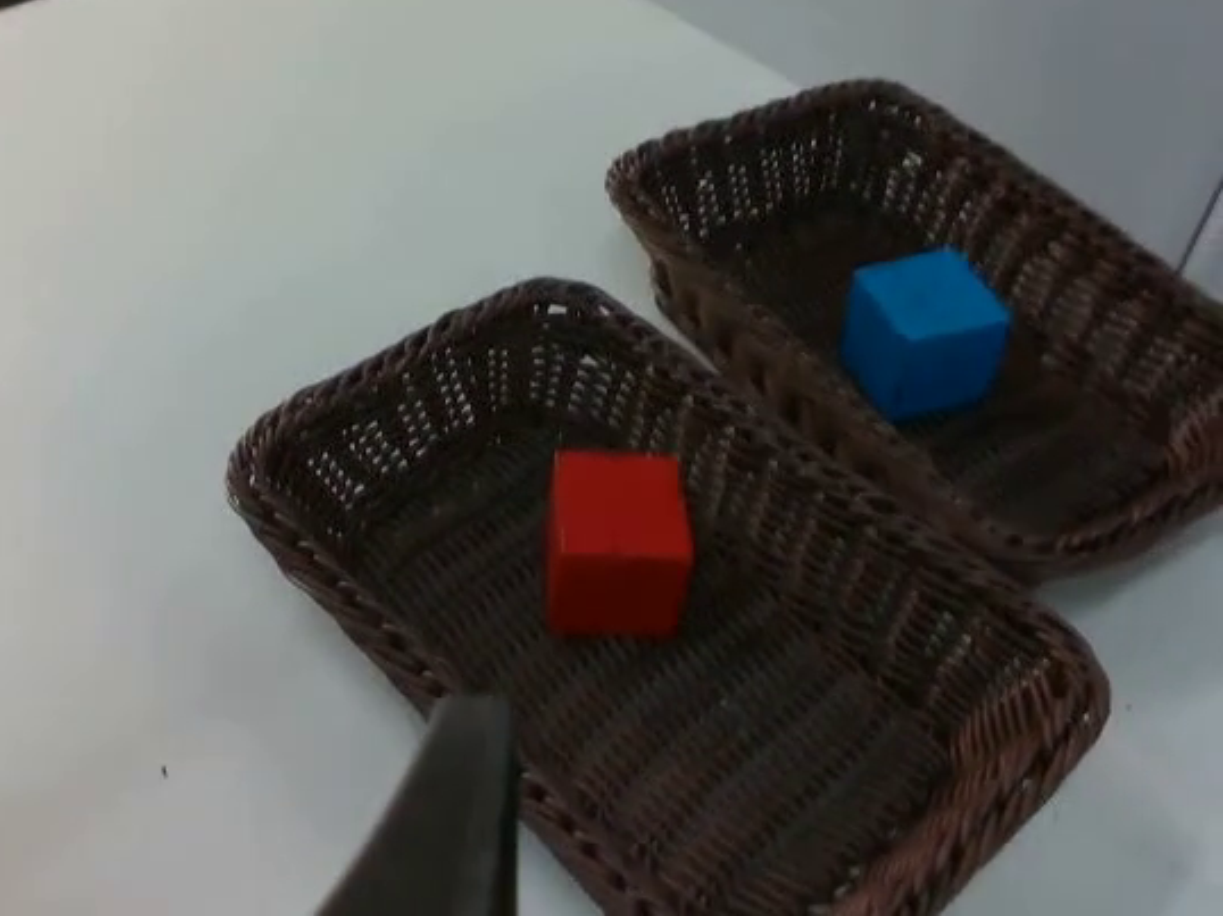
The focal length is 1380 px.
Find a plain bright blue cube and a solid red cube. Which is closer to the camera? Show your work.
Plain bright blue cube: at (928, 330), depth ~ 58.5 cm
Solid red cube: at (619, 535), depth ~ 50.5 cm
Comparison: 50.5 < 58.5
Closer: solid red cube
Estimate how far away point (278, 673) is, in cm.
53.2
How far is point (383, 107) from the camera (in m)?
0.820
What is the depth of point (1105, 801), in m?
0.506
